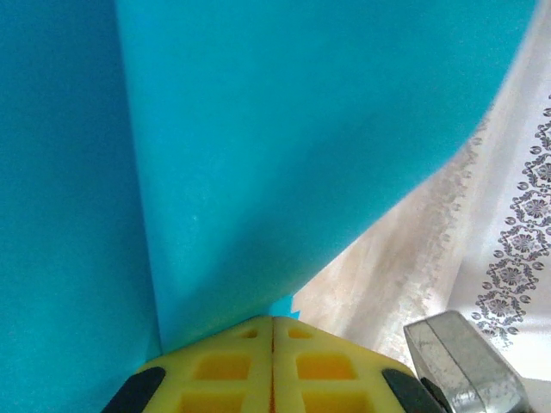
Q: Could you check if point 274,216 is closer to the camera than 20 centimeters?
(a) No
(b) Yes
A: (b) Yes
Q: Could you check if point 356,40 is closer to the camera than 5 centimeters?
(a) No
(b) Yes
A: (a) No
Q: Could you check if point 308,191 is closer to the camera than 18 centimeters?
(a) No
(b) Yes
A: (b) Yes
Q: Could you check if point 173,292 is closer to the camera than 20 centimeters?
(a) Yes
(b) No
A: (a) Yes
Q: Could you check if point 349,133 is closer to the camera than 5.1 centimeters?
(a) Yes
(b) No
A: (b) No
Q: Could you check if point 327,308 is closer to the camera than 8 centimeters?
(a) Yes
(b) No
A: (b) No
